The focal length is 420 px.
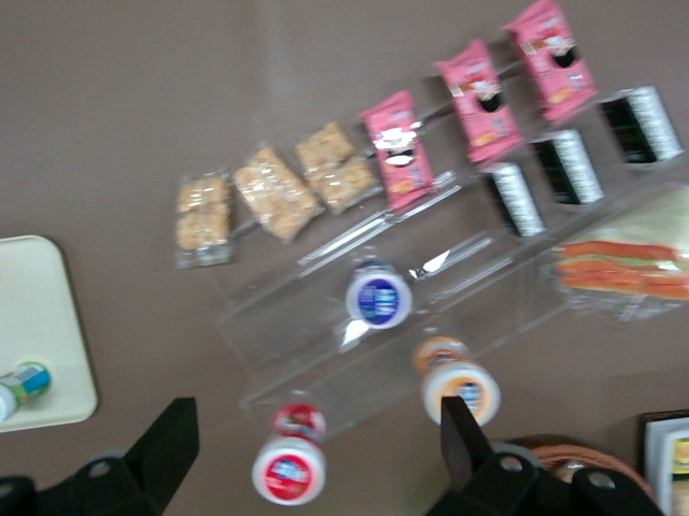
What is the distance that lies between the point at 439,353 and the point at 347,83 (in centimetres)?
34.9

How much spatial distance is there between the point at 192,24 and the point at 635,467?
2.842 feet

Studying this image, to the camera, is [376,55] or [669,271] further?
[376,55]

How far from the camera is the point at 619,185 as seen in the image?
53.2cm

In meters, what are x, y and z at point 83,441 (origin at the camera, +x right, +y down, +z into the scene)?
(-0.385, 0.265, 0.595)

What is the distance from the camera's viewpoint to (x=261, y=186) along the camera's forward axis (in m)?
0.510

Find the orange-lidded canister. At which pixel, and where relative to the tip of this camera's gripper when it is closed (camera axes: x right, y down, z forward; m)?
(462, 388), offset (0.102, 0.053, 0.184)

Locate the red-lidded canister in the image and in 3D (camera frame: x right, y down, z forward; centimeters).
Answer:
(287, 464), at (-5.2, 17.6, 35.1)

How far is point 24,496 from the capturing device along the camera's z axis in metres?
0.090

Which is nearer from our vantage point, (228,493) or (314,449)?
(314,449)

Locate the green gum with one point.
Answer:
(24, 384)

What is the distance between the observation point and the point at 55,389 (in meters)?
0.580

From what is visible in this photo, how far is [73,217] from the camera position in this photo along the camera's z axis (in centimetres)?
54.6

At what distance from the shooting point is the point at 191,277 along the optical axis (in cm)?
55.8

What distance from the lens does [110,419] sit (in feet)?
1.935

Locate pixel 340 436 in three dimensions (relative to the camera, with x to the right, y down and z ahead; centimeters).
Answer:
(-1.2, 25.8, 59.7)

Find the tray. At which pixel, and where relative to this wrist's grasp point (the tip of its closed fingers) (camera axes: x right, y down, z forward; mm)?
(37, 312), offset (-419, 20, 409)

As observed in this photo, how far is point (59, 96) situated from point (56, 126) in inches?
1.49

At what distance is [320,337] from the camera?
0.570 m

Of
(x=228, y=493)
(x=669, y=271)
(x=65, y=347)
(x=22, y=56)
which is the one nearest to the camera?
(x=669, y=271)

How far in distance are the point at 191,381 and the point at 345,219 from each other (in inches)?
12.34
